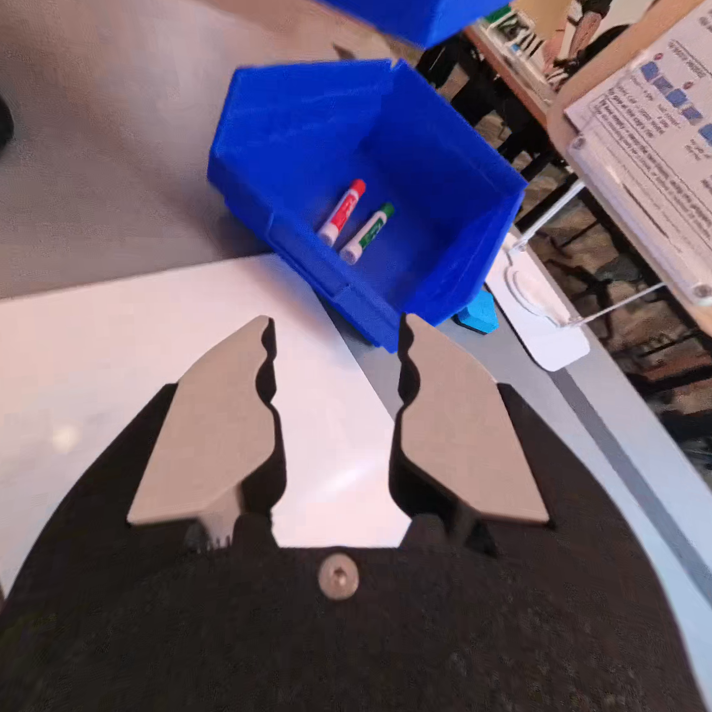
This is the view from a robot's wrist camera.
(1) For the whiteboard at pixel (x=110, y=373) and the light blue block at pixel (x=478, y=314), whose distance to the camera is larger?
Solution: light blue block
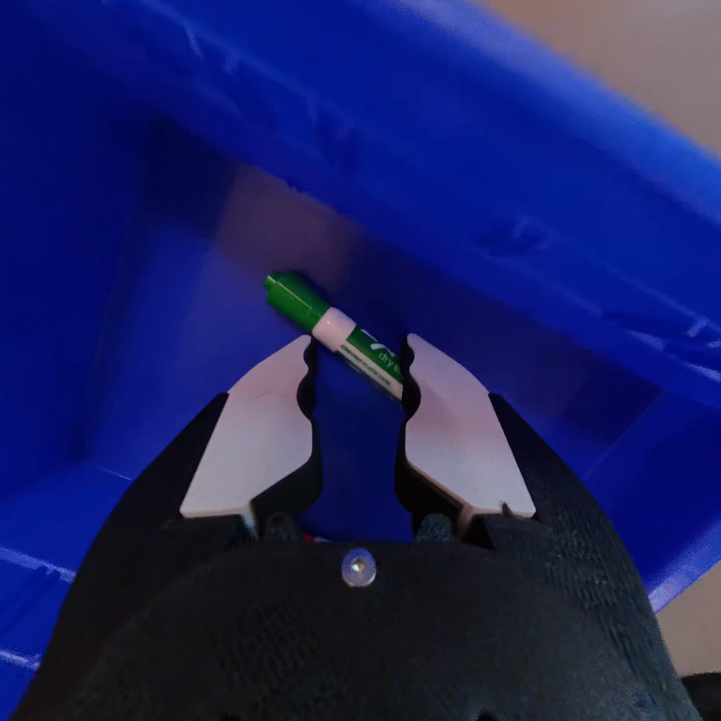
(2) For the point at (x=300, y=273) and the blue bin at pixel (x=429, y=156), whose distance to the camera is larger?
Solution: point at (x=300, y=273)
